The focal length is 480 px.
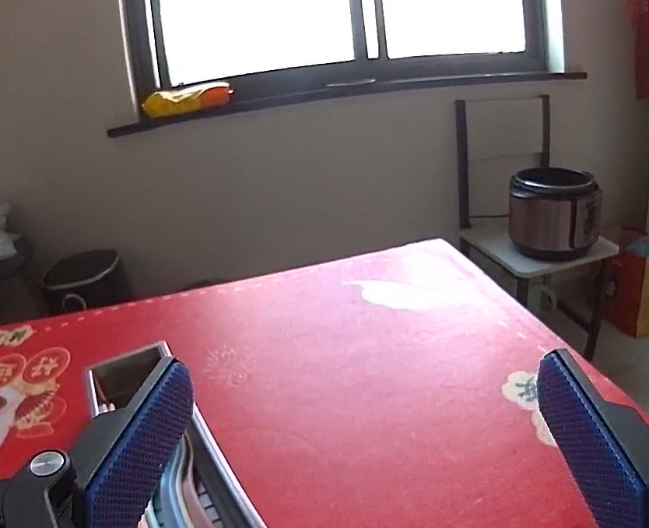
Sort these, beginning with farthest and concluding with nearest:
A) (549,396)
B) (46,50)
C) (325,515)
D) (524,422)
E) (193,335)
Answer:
(46,50)
(193,335)
(524,422)
(325,515)
(549,396)

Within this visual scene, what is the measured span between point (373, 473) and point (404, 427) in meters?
0.057

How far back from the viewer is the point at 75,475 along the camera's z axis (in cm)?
7.3

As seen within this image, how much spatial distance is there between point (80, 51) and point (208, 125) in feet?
1.469

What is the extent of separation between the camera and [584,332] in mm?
1581

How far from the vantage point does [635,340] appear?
1511mm

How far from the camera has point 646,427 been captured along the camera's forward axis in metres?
0.075

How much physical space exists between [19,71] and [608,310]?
2.185 m

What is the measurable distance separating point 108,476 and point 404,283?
0.578 m

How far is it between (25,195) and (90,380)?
3.526ft

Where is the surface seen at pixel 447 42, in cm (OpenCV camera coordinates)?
(40.9, -75.1, 147.6)

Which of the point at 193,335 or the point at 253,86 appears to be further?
the point at 253,86

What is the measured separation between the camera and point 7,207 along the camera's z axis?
46.62 inches

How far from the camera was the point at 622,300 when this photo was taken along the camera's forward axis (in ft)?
5.112

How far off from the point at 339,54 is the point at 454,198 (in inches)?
23.61

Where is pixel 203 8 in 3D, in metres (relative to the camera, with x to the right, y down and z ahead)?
(-0.377, -0.760, 1.271)

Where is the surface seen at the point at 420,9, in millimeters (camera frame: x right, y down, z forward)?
(308, -839, 1412)

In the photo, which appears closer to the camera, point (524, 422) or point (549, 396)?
point (549, 396)

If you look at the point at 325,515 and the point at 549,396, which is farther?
the point at 325,515

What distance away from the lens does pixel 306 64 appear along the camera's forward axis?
4.559 ft

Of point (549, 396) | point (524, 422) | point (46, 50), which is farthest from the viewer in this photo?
point (46, 50)

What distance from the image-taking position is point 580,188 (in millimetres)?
1147

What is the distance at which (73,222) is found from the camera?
4.235 feet
